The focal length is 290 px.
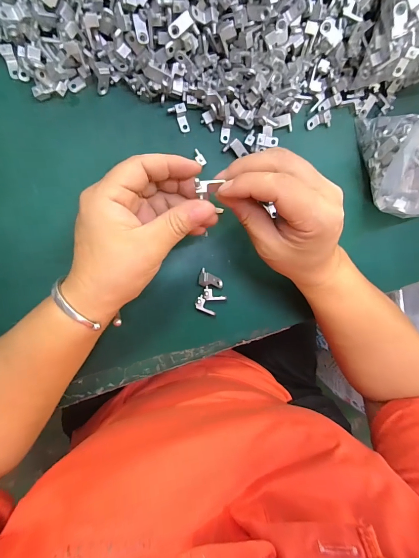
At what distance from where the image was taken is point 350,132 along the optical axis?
0.306 m

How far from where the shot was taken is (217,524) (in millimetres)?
179

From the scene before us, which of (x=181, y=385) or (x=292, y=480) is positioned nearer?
(x=292, y=480)

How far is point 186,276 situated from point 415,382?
23.0 cm

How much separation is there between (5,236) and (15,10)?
0.181 meters

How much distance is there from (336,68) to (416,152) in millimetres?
113

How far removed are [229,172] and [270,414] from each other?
19.9 centimetres

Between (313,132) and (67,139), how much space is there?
9.59 inches

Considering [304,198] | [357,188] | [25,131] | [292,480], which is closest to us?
[304,198]

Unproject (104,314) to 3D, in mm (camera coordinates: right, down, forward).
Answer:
(-73, 25, 201)

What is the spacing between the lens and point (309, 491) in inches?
7.70

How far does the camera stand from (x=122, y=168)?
0.605ft

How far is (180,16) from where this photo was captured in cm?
23.3

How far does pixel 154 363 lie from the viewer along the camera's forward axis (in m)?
0.283

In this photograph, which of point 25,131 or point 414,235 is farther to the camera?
point 414,235

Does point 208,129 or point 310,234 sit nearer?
point 310,234

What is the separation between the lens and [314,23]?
0.822ft

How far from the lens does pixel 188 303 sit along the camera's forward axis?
0.948ft

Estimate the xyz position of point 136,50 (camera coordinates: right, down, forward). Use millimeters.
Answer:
(-63, -196, 248)

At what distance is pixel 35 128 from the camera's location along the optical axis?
0.851 ft

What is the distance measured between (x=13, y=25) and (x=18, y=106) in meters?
0.057

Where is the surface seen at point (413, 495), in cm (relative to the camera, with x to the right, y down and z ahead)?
(13.4, 14.2, 19.0)

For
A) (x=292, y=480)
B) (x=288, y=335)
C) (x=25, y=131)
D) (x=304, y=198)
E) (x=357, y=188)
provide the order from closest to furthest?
1. (x=304, y=198)
2. (x=292, y=480)
3. (x=25, y=131)
4. (x=357, y=188)
5. (x=288, y=335)
